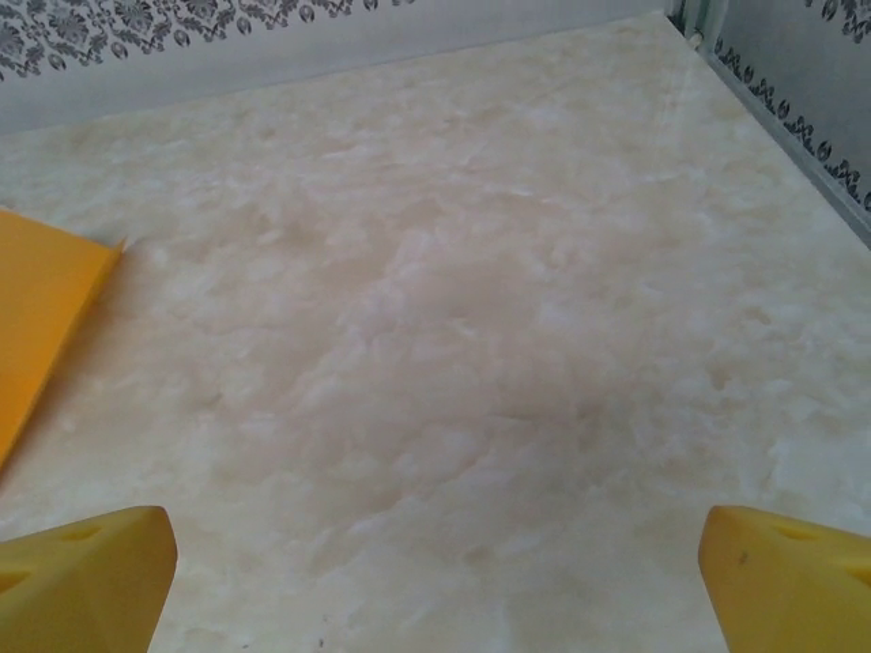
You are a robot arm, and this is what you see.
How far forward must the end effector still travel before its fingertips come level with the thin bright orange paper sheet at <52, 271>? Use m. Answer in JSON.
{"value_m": 0.240}
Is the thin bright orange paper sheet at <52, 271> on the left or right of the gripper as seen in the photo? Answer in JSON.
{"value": "left"}
